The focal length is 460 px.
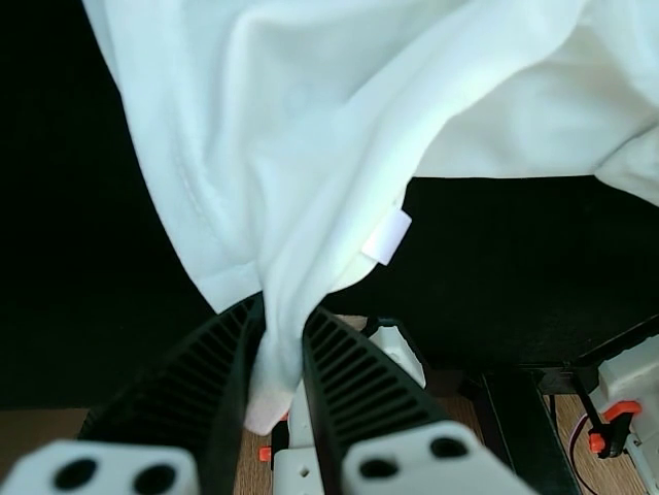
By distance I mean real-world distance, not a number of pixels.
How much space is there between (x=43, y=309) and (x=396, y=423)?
0.183 m

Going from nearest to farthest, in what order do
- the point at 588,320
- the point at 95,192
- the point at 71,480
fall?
the point at 71,480 < the point at 95,192 < the point at 588,320

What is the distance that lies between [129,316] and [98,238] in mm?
43

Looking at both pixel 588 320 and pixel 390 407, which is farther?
pixel 588 320

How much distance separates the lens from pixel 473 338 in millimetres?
247

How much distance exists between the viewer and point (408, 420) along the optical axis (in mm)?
85

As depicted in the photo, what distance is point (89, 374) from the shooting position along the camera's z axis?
9.10 inches

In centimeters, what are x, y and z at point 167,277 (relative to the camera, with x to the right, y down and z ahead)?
(-7.0, 1.3, 20.2)

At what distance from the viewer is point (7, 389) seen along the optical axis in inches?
9.01

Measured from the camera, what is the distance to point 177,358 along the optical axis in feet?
0.319

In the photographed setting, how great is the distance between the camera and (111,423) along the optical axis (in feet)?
0.259

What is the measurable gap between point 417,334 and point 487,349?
44mm

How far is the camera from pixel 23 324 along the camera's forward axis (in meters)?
0.208

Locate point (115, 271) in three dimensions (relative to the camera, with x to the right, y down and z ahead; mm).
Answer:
(-90, 10, 198)

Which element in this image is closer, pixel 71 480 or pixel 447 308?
pixel 71 480

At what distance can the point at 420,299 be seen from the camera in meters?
0.225

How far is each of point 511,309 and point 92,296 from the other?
0.657 feet

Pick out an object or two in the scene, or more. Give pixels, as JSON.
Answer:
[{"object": "white shirt", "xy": [340, 135]}]
